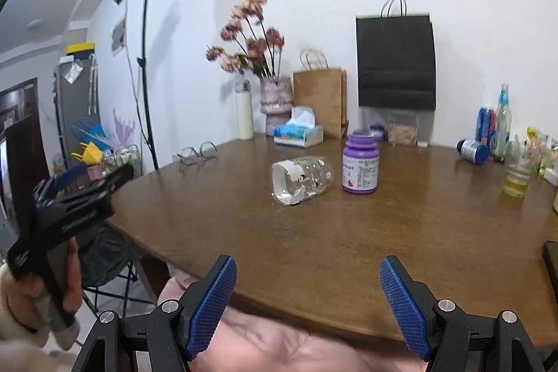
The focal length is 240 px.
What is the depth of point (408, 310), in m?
0.076
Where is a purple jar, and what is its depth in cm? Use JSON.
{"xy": [361, 165], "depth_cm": 38.6}
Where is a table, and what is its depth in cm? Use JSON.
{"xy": [351, 241], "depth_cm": 28.8}
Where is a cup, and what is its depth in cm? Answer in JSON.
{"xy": [302, 180], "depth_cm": 36.6}
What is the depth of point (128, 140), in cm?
170.0
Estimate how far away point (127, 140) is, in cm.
170.0
